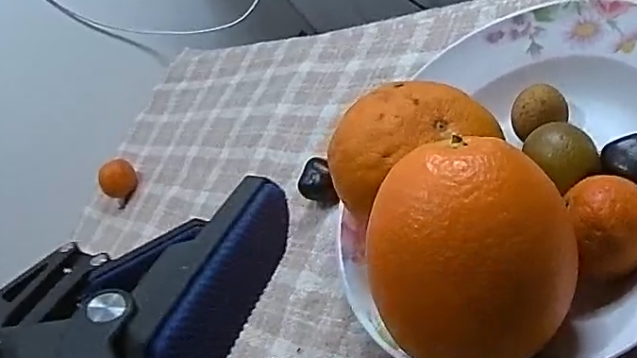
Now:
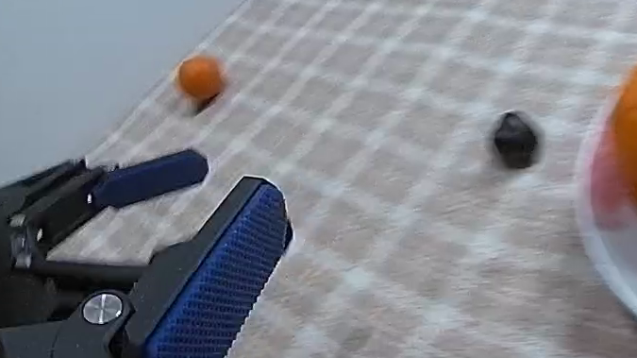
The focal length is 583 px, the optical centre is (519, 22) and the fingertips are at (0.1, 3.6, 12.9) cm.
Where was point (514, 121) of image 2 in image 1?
[313, 167]
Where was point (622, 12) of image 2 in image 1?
[421, 31]
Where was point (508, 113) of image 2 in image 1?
[310, 160]
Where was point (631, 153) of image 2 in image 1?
[344, 193]
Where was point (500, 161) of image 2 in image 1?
[316, 203]
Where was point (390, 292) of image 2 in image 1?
[247, 333]
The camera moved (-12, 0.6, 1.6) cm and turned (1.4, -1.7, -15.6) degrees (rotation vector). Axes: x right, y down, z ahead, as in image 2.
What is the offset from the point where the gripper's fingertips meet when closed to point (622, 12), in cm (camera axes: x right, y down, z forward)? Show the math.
Same point in image 1: (421, 31)
Lens distortion: small
Without the rotation = (421, 31) rotated by (-1.4, 1.7, 15.6) degrees = (438, 21)
Disparity in x = 438 - 622 = -184 px
Pixels from centre = 438 - 519 = -81 px
Depth = (focal length × move right - pixels from centre × move ahead) / disparity = (583 × (-12) - (-81) × 1.6) / (-184) = (-6996 - (-129.6)) / (-184) = -6866.4 / (-184) = 37.3 cm
Right of the camera = (x - centre x) × depth / focal length = (622 - 519) × 37.3 / 583 = 6.6 cm
Down from the camera = (y - centre y) × depth / focal length = (12 - 22) × 37.3 / 583 = -0.6 cm
Offset = (right, down, depth) - fingertips = (6.6, -0.6, 37.3) - (0.1, 3.6, 12.9) = (6.5, -4.2, 24.4) cm
Between the fingers? no
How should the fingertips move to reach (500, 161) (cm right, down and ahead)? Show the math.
Same point in image 1: (316, 203)
Lens distortion: too large to triangulate
Estimated depth ≈ 29.2 cm
Right of the camera = (x - centre x) × depth / focal length = (500 - 519) × 29.2 / 583 = -1.0 cm
Down from the camera = (y - centre y) × depth / focal length = (161 - 22) × 29.2 / 583 = 7.0 cm
Offset = (right, down, depth) - fingertips = (-1.0, 7.0, 29.2) - (0.1, 3.6, 12.9) = (-1.1, 3.4, 16.3) cm
Between the fingers? no
